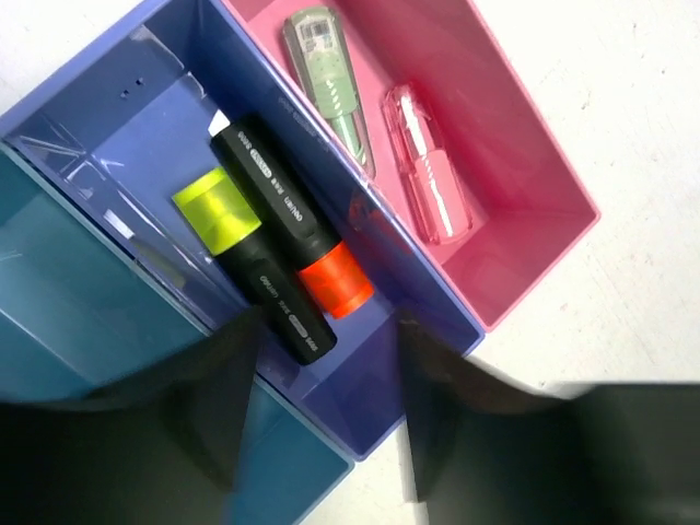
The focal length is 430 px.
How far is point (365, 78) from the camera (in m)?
0.22
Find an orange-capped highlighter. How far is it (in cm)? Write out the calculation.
Location: (328, 273)
Endpoints: (264, 226), (308, 197)
Size in pixels = sqrt((308 - 264)^2 + (226 - 197)^2) = 53 px
True size: about 2.5 cm
Distance from the camera = focal length * true size / size in pixels = 430 * 2.5 / 53 = 20.3 cm
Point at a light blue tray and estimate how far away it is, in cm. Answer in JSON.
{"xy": [88, 317], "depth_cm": 19.7}
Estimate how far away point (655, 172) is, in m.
0.29
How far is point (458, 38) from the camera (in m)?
0.18
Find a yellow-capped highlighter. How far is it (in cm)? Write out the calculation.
Location: (219, 213)
Endpoints: (195, 181), (319, 356)
Size in pixels = sqrt((319 - 195)^2 + (356 - 181)^2) = 214 px
True size: about 10.3 cm
Distance from the camera = focal length * true size / size in pixels = 430 * 10.3 / 214 = 20.7 cm
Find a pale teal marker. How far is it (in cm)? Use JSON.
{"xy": [326, 77], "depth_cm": 19.9}
